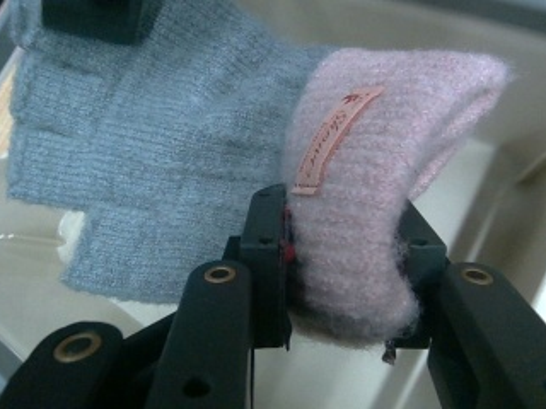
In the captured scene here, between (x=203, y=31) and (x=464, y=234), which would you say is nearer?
(x=203, y=31)

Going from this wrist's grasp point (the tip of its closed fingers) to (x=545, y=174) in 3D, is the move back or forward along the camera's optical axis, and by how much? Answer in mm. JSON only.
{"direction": "forward", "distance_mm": 51}

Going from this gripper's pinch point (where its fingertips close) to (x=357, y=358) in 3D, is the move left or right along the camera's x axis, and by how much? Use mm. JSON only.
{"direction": "right", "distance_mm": 26}

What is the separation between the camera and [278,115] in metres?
0.115

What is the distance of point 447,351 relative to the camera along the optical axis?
0.218ft

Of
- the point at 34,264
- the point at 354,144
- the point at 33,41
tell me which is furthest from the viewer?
the point at 34,264

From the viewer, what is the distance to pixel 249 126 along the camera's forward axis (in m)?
0.112

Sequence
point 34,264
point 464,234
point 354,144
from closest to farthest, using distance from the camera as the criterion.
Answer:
1. point 354,144
2. point 464,234
3. point 34,264

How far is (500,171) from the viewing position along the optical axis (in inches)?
7.02

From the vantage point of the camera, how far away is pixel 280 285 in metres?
0.073

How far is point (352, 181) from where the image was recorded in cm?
8.1

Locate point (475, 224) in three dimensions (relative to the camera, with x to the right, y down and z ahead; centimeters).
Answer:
(10.0, 1.0, 17.7)

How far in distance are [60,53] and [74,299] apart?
14.9 centimetres

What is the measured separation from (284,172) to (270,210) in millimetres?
21

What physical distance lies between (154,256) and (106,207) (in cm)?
2.1

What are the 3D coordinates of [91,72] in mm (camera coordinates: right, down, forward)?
(-53, -39, 111)

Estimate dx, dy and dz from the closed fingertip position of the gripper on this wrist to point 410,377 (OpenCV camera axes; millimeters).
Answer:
(49, 74, 57)

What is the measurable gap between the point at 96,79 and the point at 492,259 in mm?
178

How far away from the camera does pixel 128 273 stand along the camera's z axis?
0.100m

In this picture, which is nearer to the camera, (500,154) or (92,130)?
(92,130)

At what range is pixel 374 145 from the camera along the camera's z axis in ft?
0.266

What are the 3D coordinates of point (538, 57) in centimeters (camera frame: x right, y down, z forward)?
(9.2, -5.1, 12.2)

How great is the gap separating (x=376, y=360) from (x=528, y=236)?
9.1cm

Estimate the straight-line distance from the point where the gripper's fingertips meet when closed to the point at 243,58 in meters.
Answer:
0.061

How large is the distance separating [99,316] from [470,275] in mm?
196

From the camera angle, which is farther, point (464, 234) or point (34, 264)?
point (34, 264)

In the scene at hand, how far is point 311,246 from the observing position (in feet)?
0.270
